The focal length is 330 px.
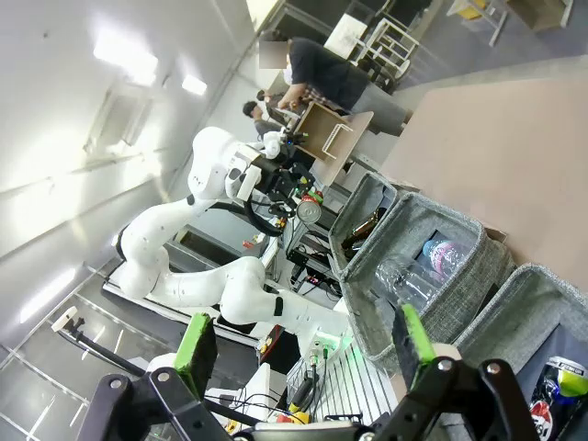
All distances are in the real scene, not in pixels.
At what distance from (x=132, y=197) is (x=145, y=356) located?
6.771 feet

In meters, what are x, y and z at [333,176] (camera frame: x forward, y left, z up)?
(2.173, -0.257, 0.340)

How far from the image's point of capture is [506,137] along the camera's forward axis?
50.5 centimetres

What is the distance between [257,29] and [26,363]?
570.2 cm

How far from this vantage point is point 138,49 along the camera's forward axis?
250.9cm

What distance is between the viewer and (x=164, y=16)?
2556mm

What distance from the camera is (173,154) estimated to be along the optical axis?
4599mm

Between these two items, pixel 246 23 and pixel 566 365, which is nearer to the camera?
pixel 566 365

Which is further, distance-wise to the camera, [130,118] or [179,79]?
[179,79]

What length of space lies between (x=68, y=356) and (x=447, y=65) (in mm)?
5145

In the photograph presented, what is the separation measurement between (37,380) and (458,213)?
12.165ft

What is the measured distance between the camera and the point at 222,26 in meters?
3.789

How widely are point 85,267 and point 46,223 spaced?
1.274 meters

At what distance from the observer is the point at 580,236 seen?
0.949 feet

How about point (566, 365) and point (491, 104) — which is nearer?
point (566, 365)

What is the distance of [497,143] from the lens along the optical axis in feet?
1.723

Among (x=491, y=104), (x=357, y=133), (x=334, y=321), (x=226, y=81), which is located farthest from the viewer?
(x=226, y=81)

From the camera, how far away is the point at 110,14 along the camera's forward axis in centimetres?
188.1

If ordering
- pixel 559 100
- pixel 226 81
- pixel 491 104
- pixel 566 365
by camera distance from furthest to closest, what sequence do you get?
pixel 226 81, pixel 491 104, pixel 559 100, pixel 566 365

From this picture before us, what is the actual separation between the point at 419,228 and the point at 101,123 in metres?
2.997

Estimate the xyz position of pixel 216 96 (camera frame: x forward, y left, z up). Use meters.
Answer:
(4.974, 1.265, 2.112)

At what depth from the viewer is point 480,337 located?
30.7cm

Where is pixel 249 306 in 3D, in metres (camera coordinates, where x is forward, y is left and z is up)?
(0.951, 0.134, -0.229)
